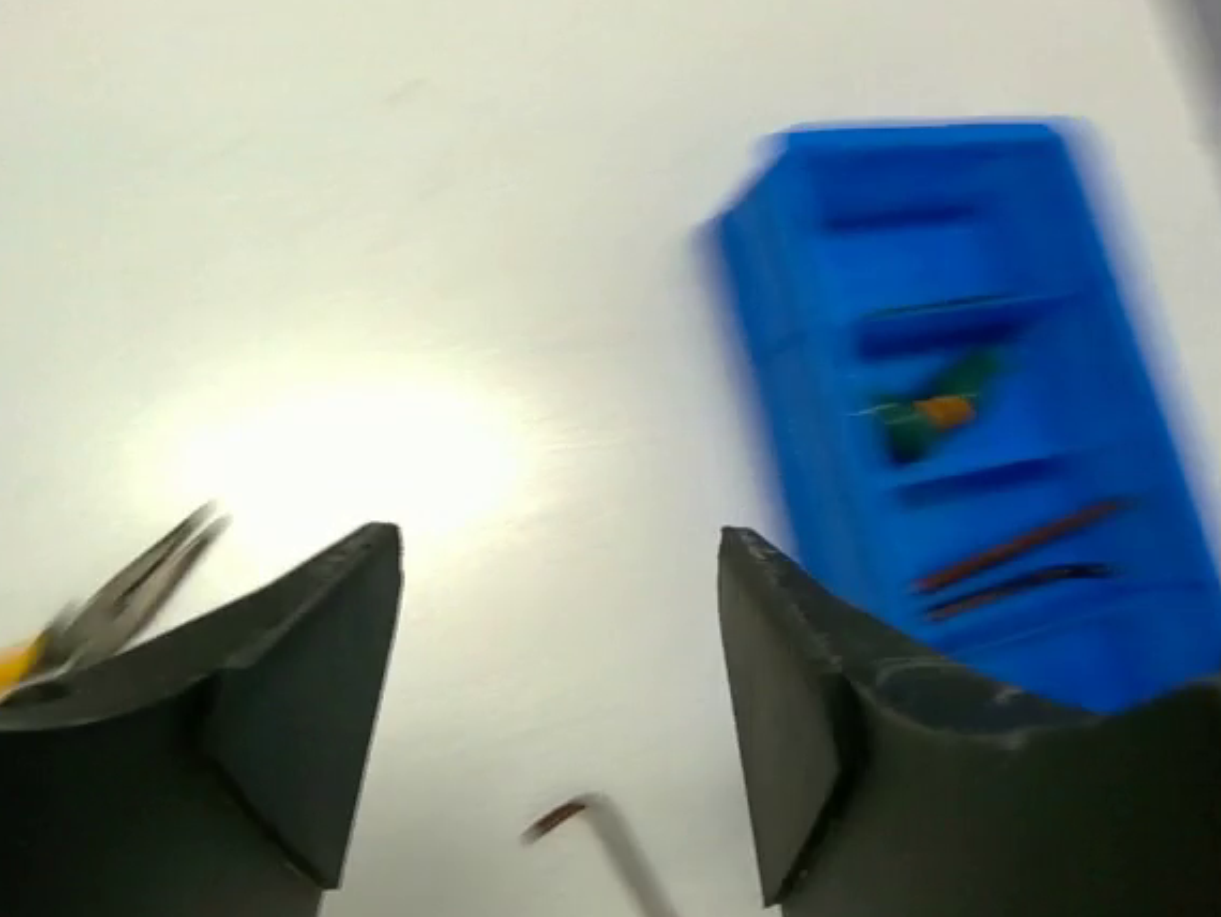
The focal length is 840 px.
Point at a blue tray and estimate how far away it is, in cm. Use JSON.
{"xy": [866, 226], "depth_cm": 49.2}
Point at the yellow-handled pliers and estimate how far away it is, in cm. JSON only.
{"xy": [84, 635], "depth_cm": 33.1}
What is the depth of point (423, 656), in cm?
37.6
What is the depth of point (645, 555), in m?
0.416
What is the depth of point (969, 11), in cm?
55.9
